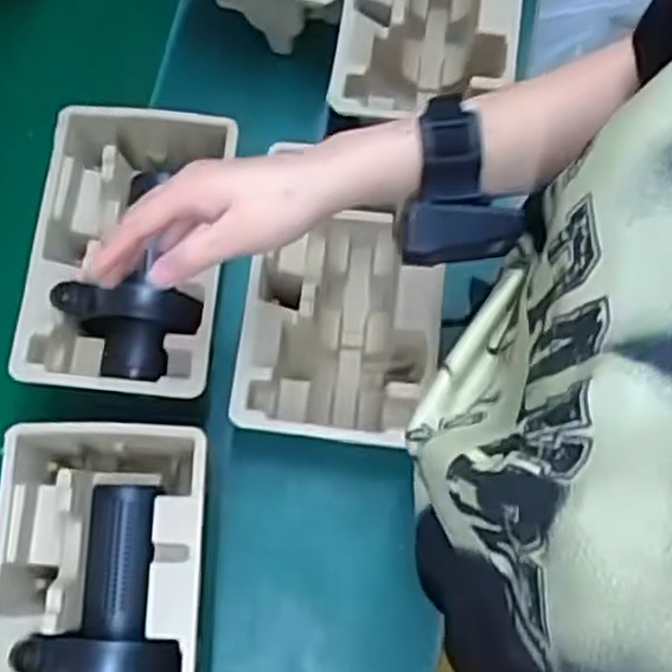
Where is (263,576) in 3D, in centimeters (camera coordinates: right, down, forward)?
(-5.9, 19.0, 63.9)

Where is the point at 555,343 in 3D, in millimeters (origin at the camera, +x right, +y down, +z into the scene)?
(85, 3, 320)

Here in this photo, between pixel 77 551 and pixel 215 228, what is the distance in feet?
0.889

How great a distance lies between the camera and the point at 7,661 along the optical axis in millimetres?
531

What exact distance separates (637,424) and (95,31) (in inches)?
47.10

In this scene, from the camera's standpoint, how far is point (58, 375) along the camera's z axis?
1.880 ft

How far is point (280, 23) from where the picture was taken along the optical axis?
0.708 metres

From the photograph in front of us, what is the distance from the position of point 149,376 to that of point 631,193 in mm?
388

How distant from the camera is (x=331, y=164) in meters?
0.449

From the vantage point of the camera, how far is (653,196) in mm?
279

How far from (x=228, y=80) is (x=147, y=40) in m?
0.601

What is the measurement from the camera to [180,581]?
540mm

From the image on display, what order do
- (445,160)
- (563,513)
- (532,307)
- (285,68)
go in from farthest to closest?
(285,68) → (445,160) → (532,307) → (563,513)

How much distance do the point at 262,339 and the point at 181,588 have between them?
0.590 feet

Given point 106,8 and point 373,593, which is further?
point 106,8

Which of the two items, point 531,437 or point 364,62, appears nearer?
point 531,437

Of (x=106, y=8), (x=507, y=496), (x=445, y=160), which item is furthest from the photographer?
(x=106, y=8)

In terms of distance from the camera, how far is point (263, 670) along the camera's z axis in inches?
24.89

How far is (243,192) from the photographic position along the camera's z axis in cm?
44.3

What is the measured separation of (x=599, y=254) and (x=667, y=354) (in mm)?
57

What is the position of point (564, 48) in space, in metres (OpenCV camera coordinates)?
(0.424, -0.539, 1.516)

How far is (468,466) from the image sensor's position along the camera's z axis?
1.127 ft

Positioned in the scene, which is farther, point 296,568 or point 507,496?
point 296,568
